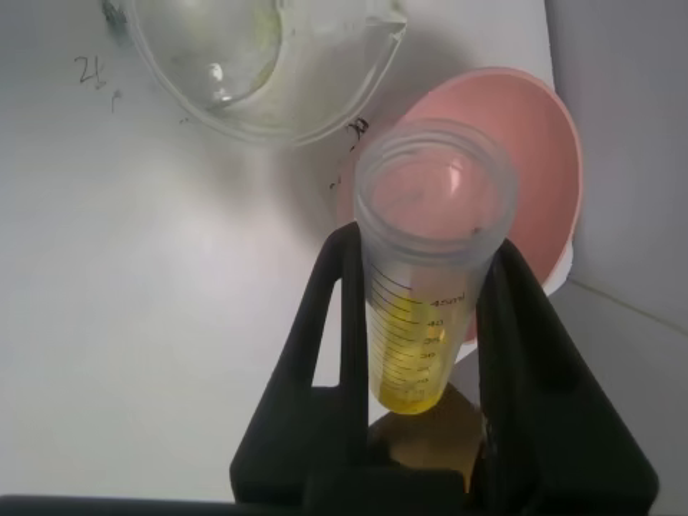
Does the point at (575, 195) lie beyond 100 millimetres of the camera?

yes

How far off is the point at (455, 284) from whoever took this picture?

106 millimetres from the camera.

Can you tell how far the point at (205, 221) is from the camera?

Around 254 millimetres.

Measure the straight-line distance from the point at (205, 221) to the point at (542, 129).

Estimated: 193 millimetres.

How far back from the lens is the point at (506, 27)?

Somewhere near 292 millimetres.

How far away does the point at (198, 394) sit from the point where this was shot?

Estimated at 287 millimetres.

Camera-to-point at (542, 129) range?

256 millimetres.

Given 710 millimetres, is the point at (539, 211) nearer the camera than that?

yes

